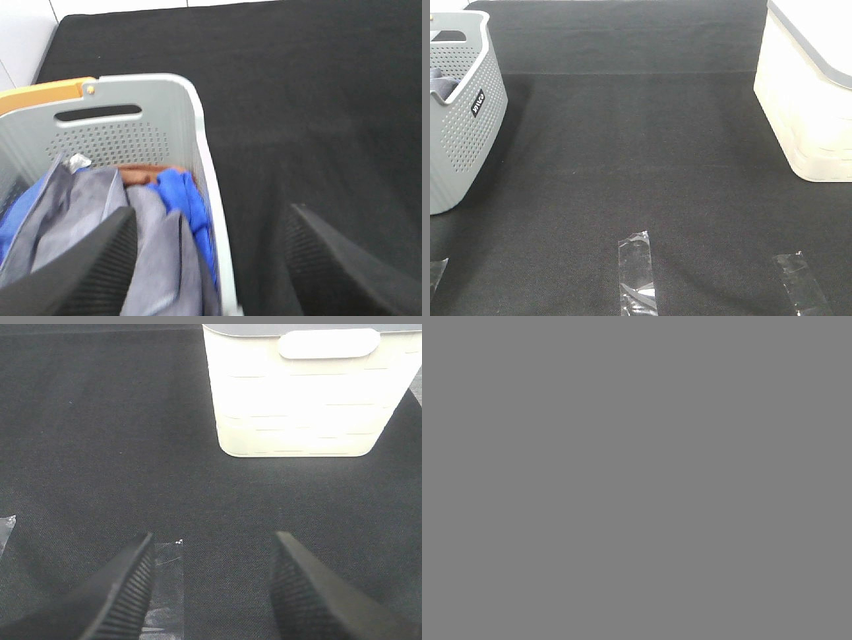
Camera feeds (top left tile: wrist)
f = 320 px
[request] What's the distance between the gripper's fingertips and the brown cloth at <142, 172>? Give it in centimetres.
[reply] Looks like 36.0 centimeters.
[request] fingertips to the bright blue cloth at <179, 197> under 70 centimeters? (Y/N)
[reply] Y
